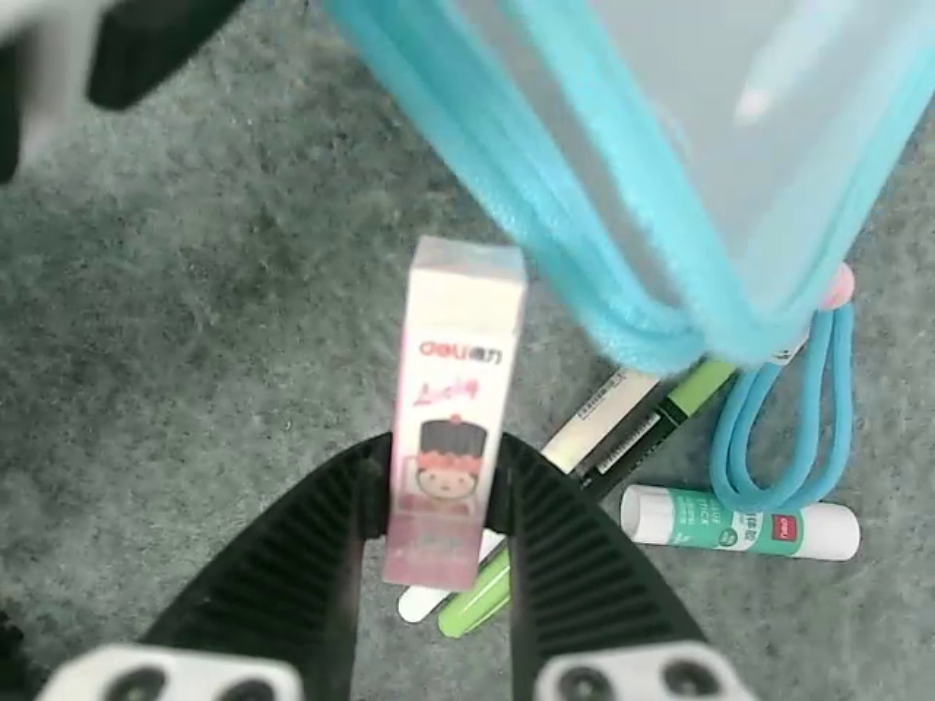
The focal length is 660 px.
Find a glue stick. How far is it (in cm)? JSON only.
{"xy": [738, 523], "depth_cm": 23.0}
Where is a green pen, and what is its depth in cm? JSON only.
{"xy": [685, 393], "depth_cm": 22.6}
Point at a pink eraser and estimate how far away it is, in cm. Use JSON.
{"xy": [455, 393], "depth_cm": 11.5}
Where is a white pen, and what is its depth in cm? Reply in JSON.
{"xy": [599, 418], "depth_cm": 22.2}
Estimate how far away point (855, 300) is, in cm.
22.9
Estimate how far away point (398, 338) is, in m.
0.217
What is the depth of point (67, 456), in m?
0.218
